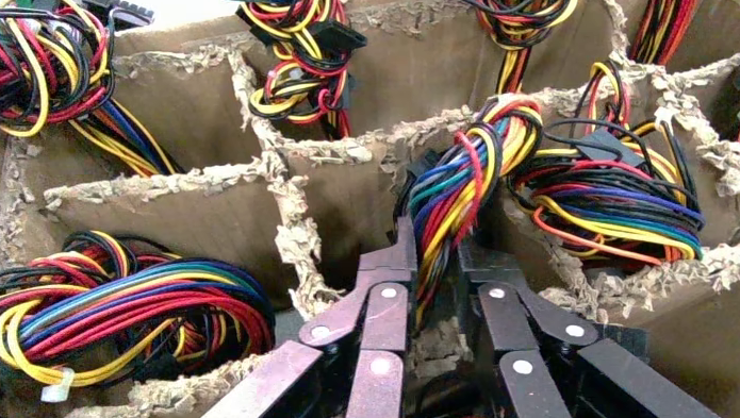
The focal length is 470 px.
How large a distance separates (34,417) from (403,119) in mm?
227

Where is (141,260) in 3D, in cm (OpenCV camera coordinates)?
(-9.4, 2.1, 19.8)

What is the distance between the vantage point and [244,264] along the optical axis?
0.23 meters

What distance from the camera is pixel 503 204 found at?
0.577ft

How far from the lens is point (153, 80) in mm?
226

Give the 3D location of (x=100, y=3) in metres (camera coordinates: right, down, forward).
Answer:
(-0.131, -0.100, 0.240)

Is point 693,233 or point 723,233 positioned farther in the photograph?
point 723,233

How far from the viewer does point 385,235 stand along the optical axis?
239mm

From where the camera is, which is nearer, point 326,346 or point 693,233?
point 326,346

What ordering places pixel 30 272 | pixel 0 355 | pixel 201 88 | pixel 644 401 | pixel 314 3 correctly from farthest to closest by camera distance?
pixel 201 88
pixel 314 3
pixel 30 272
pixel 0 355
pixel 644 401

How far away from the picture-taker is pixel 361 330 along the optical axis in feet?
0.34

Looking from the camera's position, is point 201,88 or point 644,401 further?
point 201,88

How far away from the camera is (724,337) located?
18.6cm

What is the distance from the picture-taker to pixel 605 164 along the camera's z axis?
0.16m

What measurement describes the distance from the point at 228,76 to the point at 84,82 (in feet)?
0.22

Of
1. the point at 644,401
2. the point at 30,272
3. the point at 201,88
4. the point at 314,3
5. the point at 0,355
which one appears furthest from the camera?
the point at 201,88

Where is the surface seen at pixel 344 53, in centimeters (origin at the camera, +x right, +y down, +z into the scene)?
(-1.1, -6.8, 20.8)

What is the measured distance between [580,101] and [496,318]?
5.63 inches

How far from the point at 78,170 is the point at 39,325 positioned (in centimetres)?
11.2

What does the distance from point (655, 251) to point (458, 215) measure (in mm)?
84

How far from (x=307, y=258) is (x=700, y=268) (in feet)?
0.48

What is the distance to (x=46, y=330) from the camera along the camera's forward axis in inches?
5.12

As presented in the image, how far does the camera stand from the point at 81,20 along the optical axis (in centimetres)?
19.1
